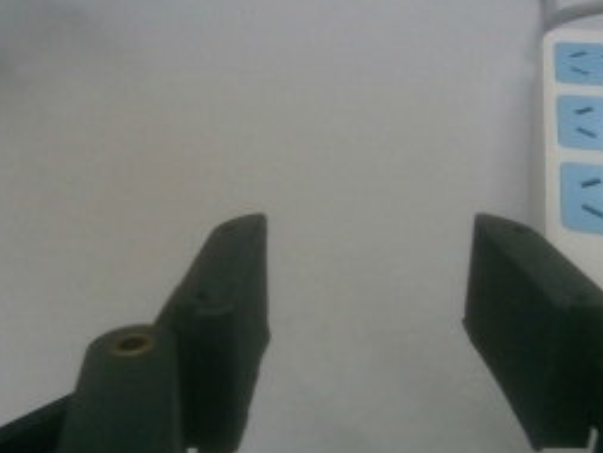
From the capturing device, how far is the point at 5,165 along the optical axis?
0.904 ft

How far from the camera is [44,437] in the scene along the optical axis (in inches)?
2.62

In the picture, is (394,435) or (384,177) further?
(384,177)

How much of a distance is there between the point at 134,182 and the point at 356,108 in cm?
11.8

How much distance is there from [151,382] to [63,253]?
189 mm

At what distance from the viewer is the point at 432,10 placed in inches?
12.67

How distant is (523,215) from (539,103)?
0.050 m

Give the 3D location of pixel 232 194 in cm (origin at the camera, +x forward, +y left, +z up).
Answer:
(24.2, 3.2, 1.5)

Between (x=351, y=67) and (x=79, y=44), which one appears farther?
(x=79, y=44)

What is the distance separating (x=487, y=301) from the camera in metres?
0.090

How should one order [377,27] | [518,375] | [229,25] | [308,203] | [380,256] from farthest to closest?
[229,25]
[377,27]
[308,203]
[380,256]
[518,375]

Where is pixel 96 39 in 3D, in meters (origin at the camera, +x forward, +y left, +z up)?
(0.349, 0.136, 0.125)

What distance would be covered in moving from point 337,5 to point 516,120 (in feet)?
0.502

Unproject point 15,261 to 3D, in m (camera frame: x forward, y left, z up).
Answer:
(0.232, 0.125, -0.015)

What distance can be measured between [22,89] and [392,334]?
272 mm

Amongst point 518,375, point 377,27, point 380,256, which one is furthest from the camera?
point 377,27

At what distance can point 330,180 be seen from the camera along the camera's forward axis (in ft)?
0.786

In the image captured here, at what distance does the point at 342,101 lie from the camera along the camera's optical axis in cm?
27.5

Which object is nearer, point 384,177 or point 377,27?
point 384,177

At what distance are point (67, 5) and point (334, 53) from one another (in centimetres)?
21.7

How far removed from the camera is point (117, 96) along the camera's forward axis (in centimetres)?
30.3

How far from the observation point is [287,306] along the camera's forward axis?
200mm

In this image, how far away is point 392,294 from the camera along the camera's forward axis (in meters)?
0.197
